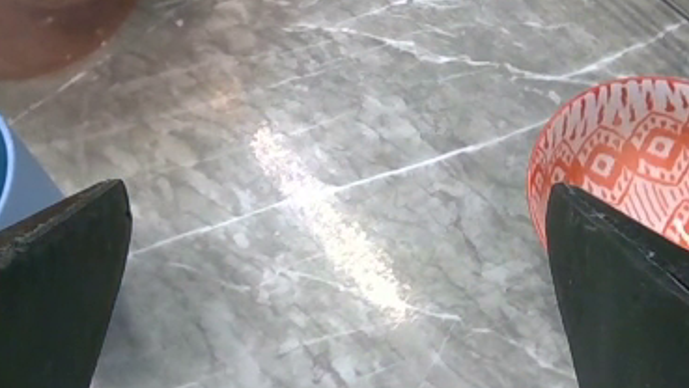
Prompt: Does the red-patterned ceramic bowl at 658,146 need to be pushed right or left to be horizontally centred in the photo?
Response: left

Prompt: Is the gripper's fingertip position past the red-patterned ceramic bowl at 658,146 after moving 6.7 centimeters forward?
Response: No

